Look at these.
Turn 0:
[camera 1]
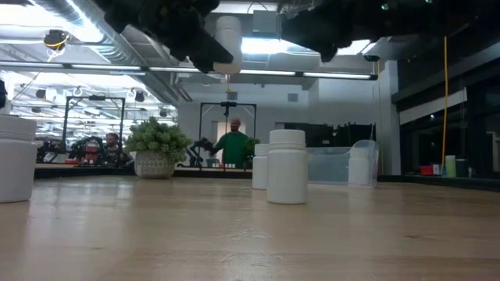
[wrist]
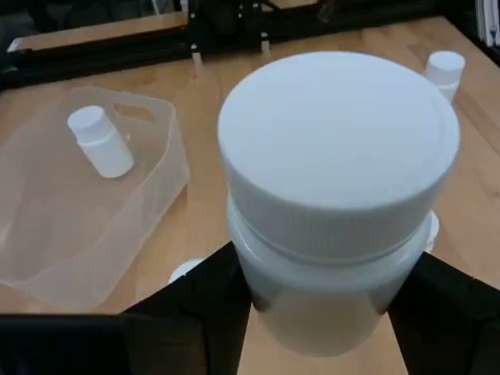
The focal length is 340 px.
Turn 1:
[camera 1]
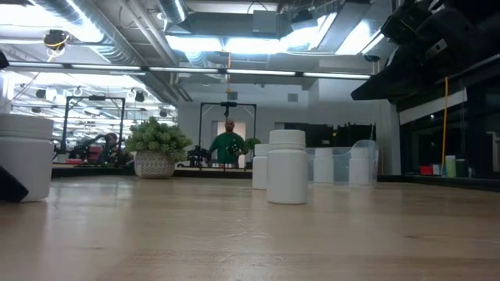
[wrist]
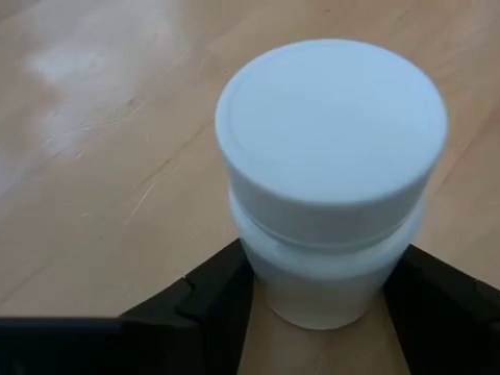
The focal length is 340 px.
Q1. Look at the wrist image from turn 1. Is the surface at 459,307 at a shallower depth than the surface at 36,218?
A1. Yes

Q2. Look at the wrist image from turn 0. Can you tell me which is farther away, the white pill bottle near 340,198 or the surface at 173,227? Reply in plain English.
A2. Of the white pill bottle near 340,198 and the surface at 173,227, the one with the larger depth is the surface at 173,227.

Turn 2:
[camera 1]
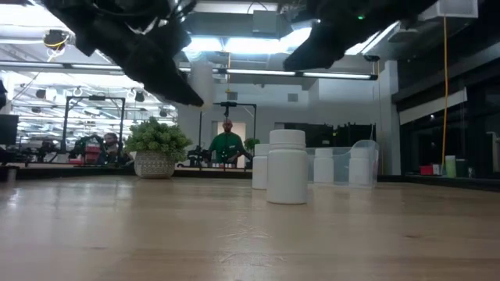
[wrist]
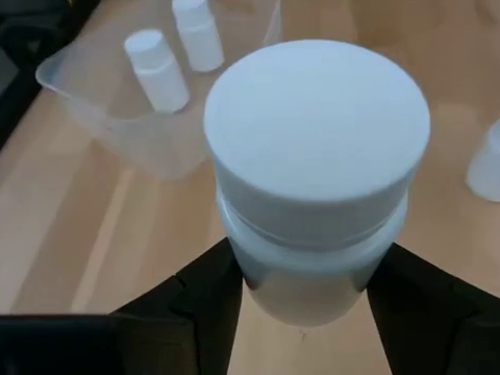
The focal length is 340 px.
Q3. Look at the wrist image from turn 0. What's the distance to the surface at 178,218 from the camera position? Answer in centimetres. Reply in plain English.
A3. Along the camera's viewing axis, the surface at 178,218 is 34.4 cm out.

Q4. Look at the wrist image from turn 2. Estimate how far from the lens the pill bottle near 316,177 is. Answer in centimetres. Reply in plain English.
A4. The distance from the camera to the pill bottle near 316,177 is 5.0 cm.

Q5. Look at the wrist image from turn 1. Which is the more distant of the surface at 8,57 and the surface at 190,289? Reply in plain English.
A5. Between the surface at 8,57 and the surface at 190,289, the object deeper in the scene is the surface at 8,57.

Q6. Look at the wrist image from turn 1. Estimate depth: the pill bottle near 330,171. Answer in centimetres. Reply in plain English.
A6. The pill bottle near 330,171 appears at a camera distance of 5.4 cm.

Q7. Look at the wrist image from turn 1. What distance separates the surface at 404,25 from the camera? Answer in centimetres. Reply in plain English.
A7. The distance from the camera to the surface at 404,25 is 19.5 cm.

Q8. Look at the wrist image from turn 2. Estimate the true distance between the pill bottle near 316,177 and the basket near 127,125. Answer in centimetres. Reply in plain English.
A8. A straight line from the pill bottle near 316,177 to the basket near 127,125 would be 21.8 cm long.

